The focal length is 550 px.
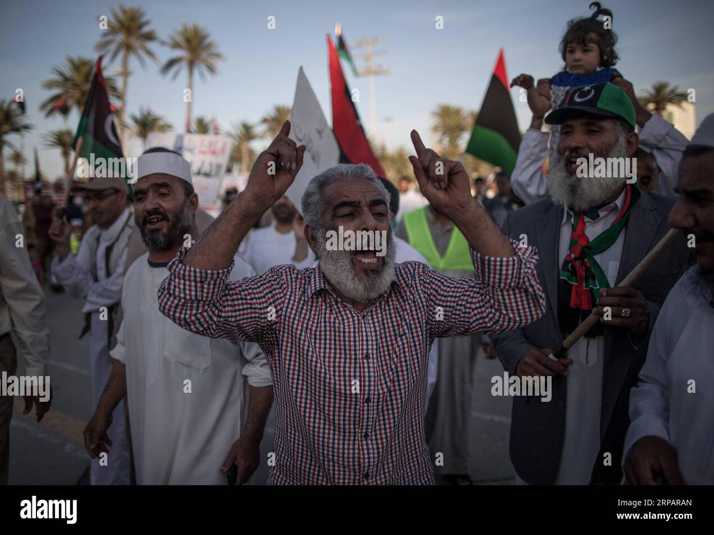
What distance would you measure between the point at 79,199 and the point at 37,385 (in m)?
17.9

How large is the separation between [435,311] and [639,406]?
0.77 metres

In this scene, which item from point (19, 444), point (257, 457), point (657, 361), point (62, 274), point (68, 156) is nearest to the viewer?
point (657, 361)

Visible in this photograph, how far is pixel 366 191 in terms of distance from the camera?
2.03 metres

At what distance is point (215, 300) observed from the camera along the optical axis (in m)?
1.88

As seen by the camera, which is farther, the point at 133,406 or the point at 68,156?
the point at 68,156

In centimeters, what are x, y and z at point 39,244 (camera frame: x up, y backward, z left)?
(60, -1435, 834)

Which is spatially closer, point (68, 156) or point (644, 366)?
point (644, 366)

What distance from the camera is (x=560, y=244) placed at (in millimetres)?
2630

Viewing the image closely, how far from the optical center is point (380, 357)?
6.44ft

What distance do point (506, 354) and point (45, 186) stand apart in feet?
61.8

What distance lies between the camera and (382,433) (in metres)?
1.94

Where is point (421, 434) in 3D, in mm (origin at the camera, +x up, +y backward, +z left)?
(-643, -2102, -250)

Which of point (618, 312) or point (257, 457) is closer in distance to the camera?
point (618, 312)

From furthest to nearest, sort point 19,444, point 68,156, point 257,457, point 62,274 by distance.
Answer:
point 68,156, point 19,444, point 62,274, point 257,457

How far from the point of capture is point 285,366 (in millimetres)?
2021

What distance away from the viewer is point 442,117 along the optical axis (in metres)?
39.5

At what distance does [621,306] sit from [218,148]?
27.3 ft

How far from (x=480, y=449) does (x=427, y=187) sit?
3687mm

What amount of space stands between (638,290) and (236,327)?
1727mm

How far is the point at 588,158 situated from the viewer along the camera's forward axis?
2498 millimetres

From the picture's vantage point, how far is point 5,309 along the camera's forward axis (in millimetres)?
3040

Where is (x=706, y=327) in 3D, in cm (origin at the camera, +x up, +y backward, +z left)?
(-19, -174, -111)
